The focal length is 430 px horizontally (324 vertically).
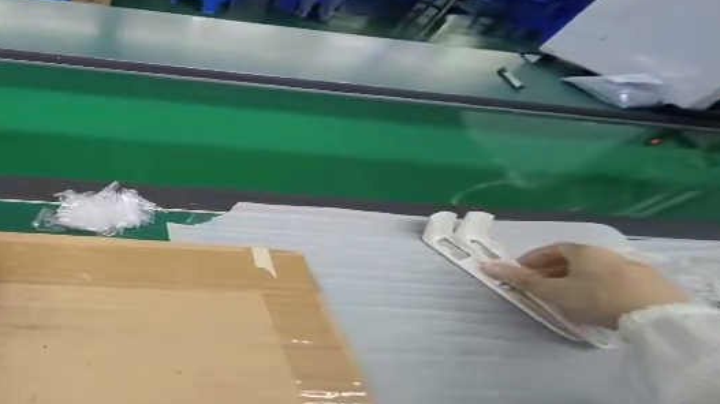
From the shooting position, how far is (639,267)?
0.498m

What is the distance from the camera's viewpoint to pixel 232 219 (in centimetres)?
42.5

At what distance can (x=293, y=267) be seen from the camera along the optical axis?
41.2 cm

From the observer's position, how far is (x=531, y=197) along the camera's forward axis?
1.722 m

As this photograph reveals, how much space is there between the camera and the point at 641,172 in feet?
5.040

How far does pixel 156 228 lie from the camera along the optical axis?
0.362m

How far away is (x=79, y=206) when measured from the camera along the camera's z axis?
0.994ft
